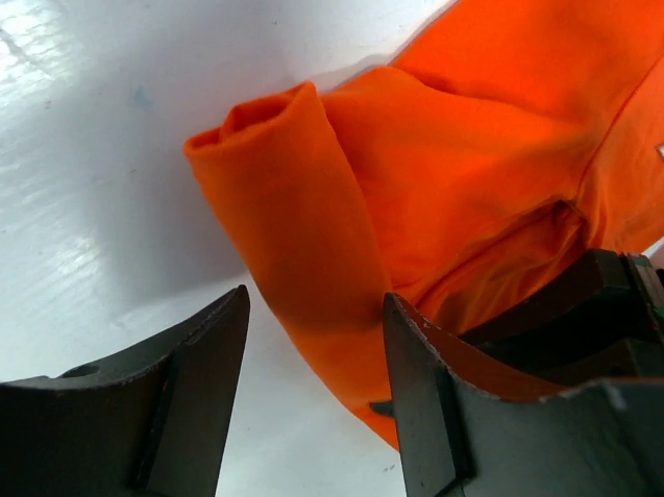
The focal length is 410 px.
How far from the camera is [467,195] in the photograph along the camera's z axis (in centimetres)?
17.4

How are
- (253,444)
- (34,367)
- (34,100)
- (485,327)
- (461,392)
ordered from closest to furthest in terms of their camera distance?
(461,392), (34,100), (34,367), (485,327), (253,444)

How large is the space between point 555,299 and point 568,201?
0.214 feet

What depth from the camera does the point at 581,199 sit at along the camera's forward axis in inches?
7.84

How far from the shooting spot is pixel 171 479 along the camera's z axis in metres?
0.08

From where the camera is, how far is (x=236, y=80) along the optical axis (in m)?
0.13

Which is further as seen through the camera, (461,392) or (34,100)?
(34,100)

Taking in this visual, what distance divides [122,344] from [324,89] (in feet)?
0.40

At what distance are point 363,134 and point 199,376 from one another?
0.311ft

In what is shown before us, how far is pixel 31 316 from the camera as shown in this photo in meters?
0.14

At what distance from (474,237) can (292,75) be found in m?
0.11

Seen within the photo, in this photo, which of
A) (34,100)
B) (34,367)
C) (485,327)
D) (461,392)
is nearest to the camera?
(461,392)

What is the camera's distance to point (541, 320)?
16.3cm

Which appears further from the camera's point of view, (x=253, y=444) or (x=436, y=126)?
(x=253, y=444)

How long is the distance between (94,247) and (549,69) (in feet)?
0.61

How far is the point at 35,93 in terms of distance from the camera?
0.362 feet

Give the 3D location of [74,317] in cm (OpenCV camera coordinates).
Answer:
(-9.0, 2.4, 14.1)

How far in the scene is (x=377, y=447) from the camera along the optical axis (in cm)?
26.3

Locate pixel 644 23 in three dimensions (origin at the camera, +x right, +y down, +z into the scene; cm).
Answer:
(13.5, -9.7, 17.5)

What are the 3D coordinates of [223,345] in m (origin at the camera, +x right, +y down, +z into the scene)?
(-0.031, 0.028, 0.117)

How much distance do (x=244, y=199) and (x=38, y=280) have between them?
0.07 metres

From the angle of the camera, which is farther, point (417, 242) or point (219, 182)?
point (417, 242)

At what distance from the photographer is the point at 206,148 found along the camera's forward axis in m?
0.12
